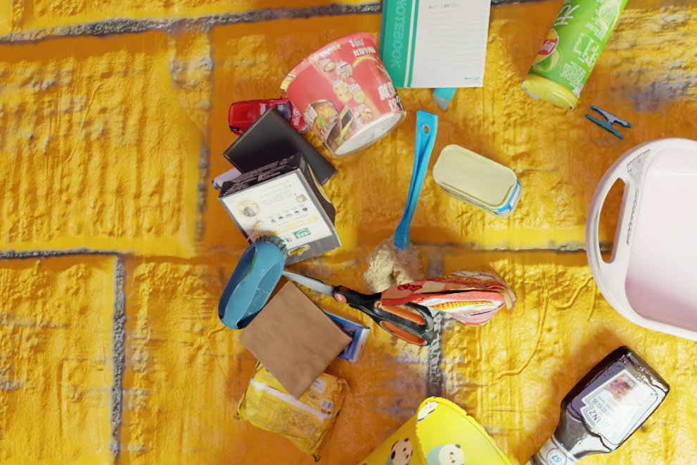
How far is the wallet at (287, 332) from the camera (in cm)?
81.8
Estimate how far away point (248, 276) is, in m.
0.794
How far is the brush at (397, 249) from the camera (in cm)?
77.4
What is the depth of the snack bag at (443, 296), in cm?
71.1
